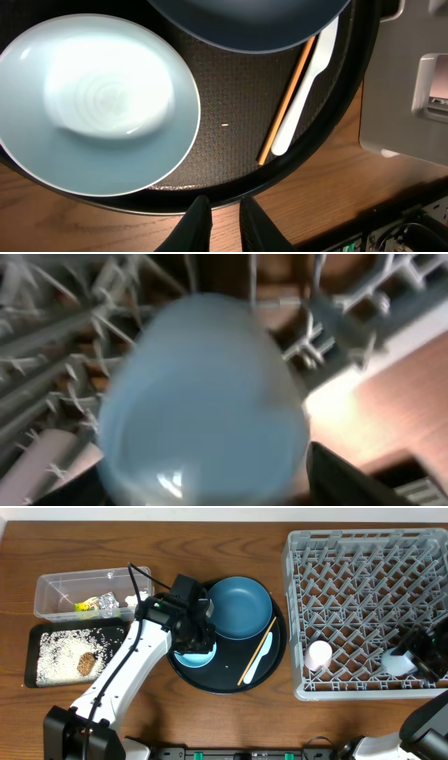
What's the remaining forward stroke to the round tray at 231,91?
141 millimeters
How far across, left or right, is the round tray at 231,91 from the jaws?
6 millimeters to the right
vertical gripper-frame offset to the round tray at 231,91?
6 millimeters up
